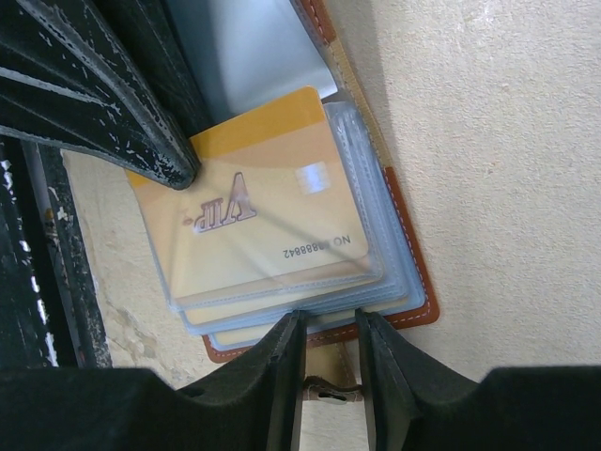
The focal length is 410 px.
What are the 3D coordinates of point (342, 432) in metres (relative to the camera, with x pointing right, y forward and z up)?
(0.018, 0.170, -0.088)

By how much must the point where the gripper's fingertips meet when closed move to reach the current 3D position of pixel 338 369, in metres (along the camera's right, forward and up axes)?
(0.004, 0.017, -0.020)

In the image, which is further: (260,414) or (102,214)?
(102,214)

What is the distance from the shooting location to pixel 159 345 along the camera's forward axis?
201 mm

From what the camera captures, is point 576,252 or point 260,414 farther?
point 576,252

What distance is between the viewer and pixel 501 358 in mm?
138

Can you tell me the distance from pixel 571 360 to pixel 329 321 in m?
0.084

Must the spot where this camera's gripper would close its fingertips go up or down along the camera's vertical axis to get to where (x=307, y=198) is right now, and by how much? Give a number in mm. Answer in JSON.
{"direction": "up", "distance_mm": 46}

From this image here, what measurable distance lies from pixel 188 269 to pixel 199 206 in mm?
25

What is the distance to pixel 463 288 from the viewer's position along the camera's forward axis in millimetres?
139

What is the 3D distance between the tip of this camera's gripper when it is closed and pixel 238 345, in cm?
4.7

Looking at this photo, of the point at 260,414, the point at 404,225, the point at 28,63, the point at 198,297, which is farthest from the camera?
the point at 198,297

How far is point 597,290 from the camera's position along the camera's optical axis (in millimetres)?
122

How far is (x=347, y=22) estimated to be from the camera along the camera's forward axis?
138 mm

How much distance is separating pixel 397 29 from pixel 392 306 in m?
0.093

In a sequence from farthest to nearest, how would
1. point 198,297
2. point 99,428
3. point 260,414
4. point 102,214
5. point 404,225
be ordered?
point 102,214 > point 198,297 > point 404,225 > point 260,414 > point 99,428

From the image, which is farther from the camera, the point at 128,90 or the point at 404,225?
the point at 404,225

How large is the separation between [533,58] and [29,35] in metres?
0.138

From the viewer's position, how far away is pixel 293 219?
0.133 meters

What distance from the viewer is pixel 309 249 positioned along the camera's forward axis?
133 mm

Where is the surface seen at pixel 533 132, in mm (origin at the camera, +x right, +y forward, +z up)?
(73, 121, 29)

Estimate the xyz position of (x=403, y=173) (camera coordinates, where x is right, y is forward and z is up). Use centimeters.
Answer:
(3.6, 14.0, 1.8)

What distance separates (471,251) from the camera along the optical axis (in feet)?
0.444

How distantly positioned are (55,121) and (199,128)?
4.2cm

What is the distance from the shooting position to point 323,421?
0.172 meters

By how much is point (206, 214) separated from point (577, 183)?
0.124m

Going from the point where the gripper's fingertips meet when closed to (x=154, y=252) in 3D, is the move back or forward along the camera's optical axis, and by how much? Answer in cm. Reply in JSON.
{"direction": "forward", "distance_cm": 2.2}
